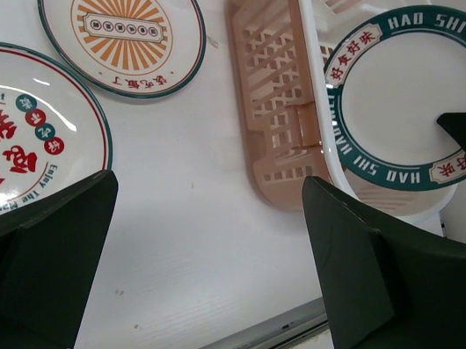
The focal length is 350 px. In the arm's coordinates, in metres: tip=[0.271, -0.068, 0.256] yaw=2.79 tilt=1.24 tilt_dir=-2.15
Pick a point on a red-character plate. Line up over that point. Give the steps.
Red-character plate: pixel (25, 133)
Spot straight below the gripper: (80, 214)
Offset right in the image ≈ -0.062 m
Offset up in the image ≈ 0.072 m
Image right, in the arm's axes = (cos(yaw), sin(yaw)) = (cos(2.79), sin(2.79)) = (-0.939, 0.344)
Image up, in the arm's axes = (-sin(yaw), cos(yaw)) = (-0.344, -0.939)
Move = offset right × image right + offset up × image up = -0.062 × (-0.939, 0.344) + 0.072 × (-0.344, -0.939) = (0.033, -0.089) m
New position = tip + move = (0.271, -0.068) + (0.033, -0.089) = (0.304, -0.157) m
Distance to move = √(0.033² + (-0.089)²) = 0.095 m
Lined up to begin with (within 0.02 m)? 0.095 ≥ 0.02, so no
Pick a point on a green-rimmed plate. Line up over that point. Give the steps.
Green-rimmed plate: pixel (418, 63)
Spot straight below the gripper: (80, 214)
Offset right in the image ≈ 0.282 m
Offset up in the image ≈ 0.163 m
Image right, in the arm's axes = (cos(yaw), sin(yaw)) = (cos(2.79), sin(2.79)) = (-0.939, 0.344)
Image up, in the arm's axes = (-sin(yaw), cos(yaw)) = (-0.344, -0.939)
Move = offset right × image right + offset up × image up = 0.282 × (-0.939, 0.344) + 0.163 × (-0.344, -0.939) = (-0.321, -0.056) m
New position = tip + move = (0.271, -0.068) + (-0.321, -0.056) = (-0.050, -0.124) m
Distance to move = √((-0.321)² + (-0.056)²) = 0.326 m
Lined up to begin with (within 0.02 m)? 0.326 ≥ 0.02, so no
